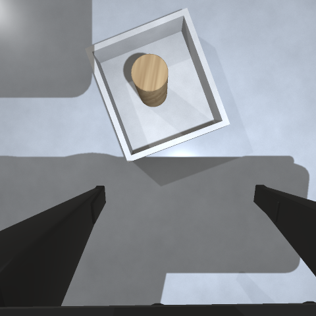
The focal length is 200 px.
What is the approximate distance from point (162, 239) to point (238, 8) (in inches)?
12.00

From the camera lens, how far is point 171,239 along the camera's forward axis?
0.251 meters

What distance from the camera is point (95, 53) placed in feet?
0.728

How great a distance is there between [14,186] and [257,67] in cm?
34.5

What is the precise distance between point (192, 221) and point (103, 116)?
0.177 m

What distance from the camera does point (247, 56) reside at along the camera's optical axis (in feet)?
0.798

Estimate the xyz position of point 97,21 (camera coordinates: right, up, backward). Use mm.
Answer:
(-76, 172, -248)

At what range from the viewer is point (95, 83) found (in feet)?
0.819

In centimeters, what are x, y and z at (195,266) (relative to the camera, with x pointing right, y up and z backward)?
(4.9, -13.9, -25.1)

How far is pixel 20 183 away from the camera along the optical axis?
10.06 inches

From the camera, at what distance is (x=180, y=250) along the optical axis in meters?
0.251

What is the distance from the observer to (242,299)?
0.821ft

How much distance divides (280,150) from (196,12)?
0.663 feet

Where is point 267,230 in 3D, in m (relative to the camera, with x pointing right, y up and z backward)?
(0.138, -0.092, -0.247)

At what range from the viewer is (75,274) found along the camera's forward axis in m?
0.256

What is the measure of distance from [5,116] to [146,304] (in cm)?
30.5

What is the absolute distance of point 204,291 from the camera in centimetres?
25.1

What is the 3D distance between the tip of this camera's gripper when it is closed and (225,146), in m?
0.132

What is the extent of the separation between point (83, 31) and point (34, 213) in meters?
0.243
